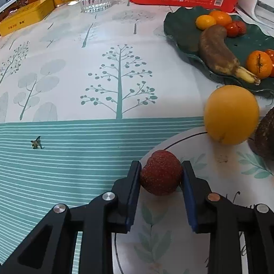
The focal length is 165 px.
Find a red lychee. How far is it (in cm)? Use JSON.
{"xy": [160, 175], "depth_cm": 10.0}
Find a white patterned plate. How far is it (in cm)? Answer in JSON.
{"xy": [257, 190], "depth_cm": 12.8}
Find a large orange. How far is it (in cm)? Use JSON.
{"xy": [230, 114], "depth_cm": 12.0}
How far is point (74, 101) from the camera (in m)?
0.163
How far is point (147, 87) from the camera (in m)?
0.179
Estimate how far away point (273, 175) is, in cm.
13.6
